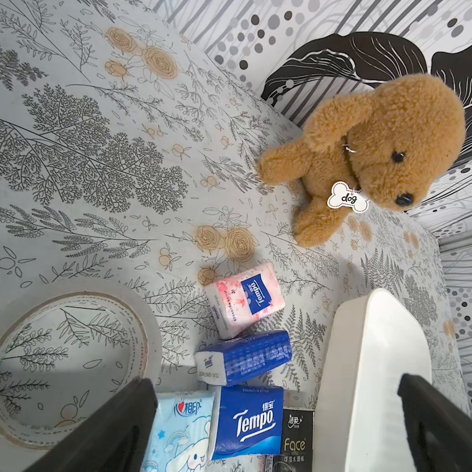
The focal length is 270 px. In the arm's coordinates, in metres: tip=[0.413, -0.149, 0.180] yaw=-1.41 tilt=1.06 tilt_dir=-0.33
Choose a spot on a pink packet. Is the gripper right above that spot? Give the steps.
Pink packet: pixel (244, 297)
Spot straight below the gripper: (154, 375)
Offset right in the picture: about 0.081 m
Offset up in the picture: about 0.062 m
Picture right, in the arm's axes = (cos(yaw), sin(yaw)) = (cos(-1.41), sin(-1.41)) = (0.160, -0.987)
Picture up, in the arm's axes = (-sin(yaw), cos(yaw)) = (0.987, 0.160)
Move = offset right * picture right + offset up * picture up = 0.081 * (0.160, -0.987) + 0.062 * (0.987, 0.160) = (0.074, -0.070) m
New position = tip + move = (0.413, -0.149) + (0.074, -0.070) = (0.487, -0.219) m
Length of the move = sqrt(0.074^2 + (-0.070)^2) = 0.102 m
Lined up (within 0.02 m)? 0.102 >= 0.02, so no
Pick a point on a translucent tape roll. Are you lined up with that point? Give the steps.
Translucent tape roll: pixel (53, 356)
Spot straight below the gripper: (154, 375)
Offset right in the picture: about -0.056 m
Offset up in the picture: about 0.011 m
Picture right, in the arm's axes = (cos(yaw), sin(yaw)) = (cos(-1.41), sin(-1.41)) = (0.160, -0.987)
Picture up, in the arm's axes = (-sin(yaw), cos(yaw)) = (0.987, 0.160)
Move = offset right * picture right + offset up * picture up = -0.056 * (0.160, -0.987) + 0.011 * (0.987, 0.160) = (0.002, 0.057) m
New position = tip + move = (0.413, -0.149) + (0.002, 0.057) = (0.415, -0.092) m
Length of the move = sqrt(0.002^2 + 0.057^2) = 0.057 m
Lined up (within 0.02 m)? 0.057 >= 0.02, so no
